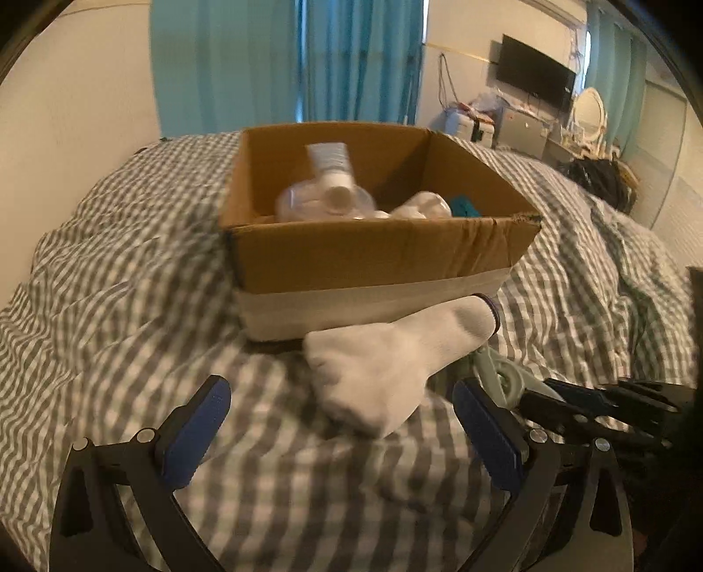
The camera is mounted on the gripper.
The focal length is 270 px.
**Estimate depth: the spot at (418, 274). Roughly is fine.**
about 152 mm

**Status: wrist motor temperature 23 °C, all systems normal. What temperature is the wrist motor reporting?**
The wrist motor is reporting a temperature of 23 °C.

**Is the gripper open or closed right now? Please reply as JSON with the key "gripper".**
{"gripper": "open"}

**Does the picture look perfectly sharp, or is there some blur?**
The picture is somewhat blurry, with soft edges on many of the things in view.

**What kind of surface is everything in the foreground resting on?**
The things are resting on a bed covered with rumpled checked fabric.

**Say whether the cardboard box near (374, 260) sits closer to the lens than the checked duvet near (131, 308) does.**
yes

